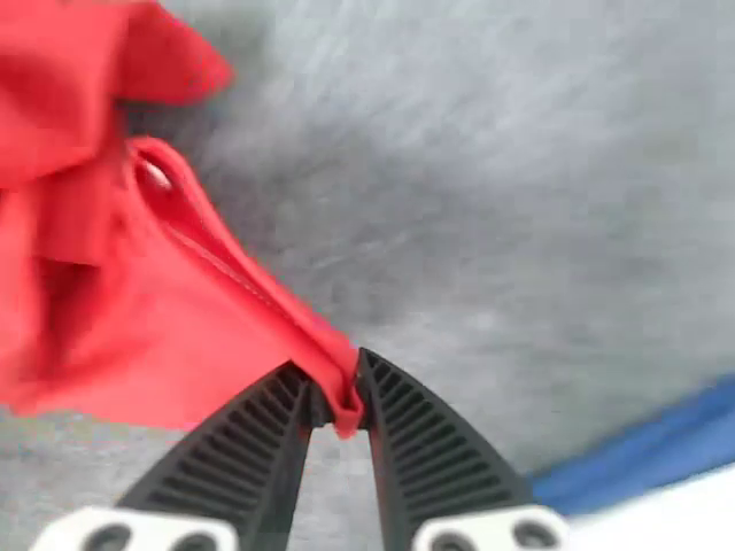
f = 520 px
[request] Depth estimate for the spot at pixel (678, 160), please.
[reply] approx. 266 mm
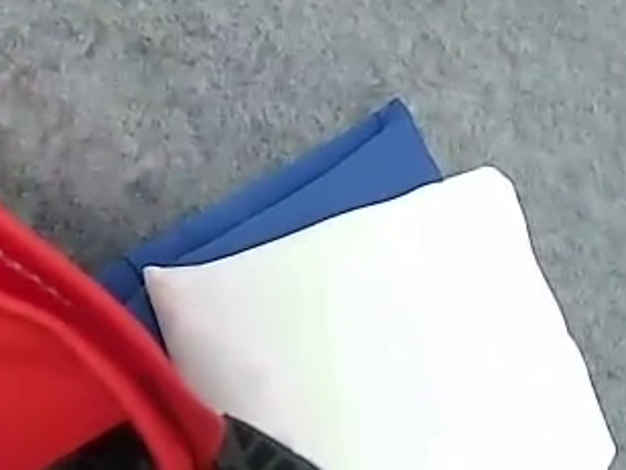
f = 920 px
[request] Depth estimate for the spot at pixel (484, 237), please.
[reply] approx. 308 mm
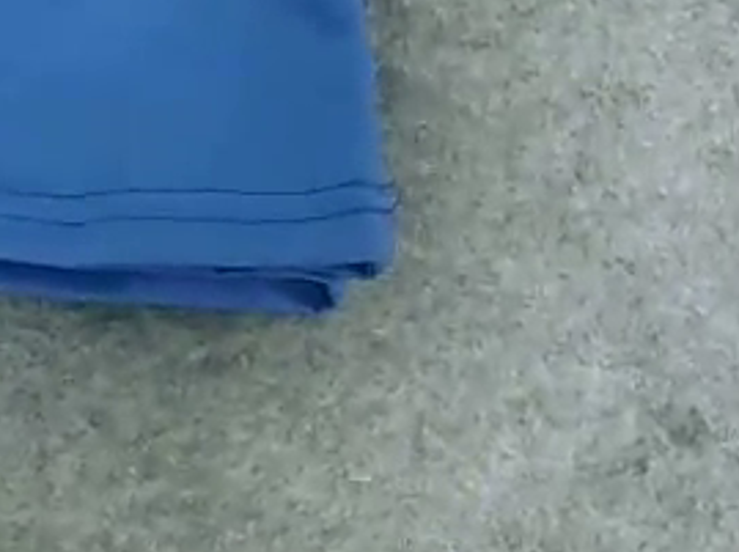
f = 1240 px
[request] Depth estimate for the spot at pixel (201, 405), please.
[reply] approx. 307 mm
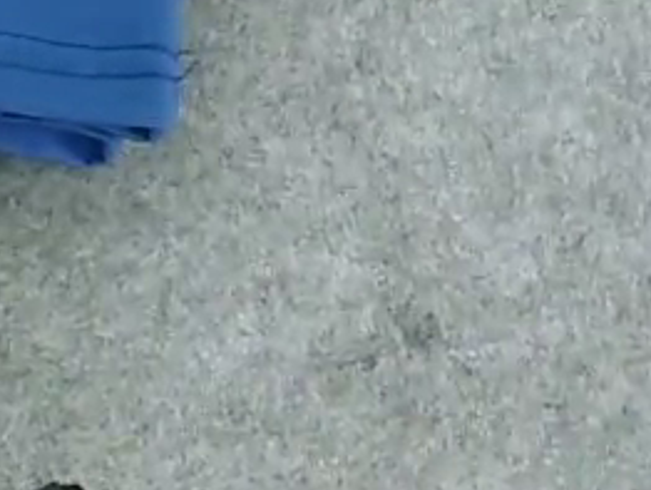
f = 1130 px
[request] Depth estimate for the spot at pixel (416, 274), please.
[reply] approx. 334 mm
